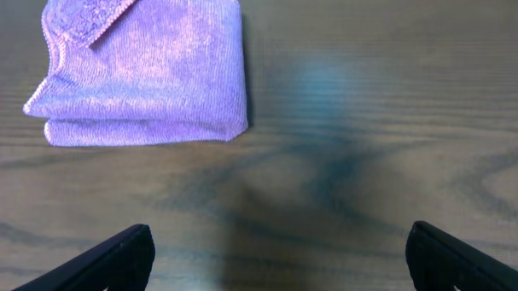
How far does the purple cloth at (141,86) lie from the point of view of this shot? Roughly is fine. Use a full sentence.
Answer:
The distance from the camera to the purple cloth at (141,86) is 20 cm.
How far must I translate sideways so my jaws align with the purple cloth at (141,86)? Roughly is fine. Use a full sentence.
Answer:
Relative to the jaws, the side-to-side position of the purple cloth at (141,86) is 10 cm to the left.
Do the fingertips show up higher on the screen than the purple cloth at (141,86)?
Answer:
No.
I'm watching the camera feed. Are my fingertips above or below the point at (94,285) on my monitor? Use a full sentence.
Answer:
In the camera image, the fingertips are above the point at (94,285).
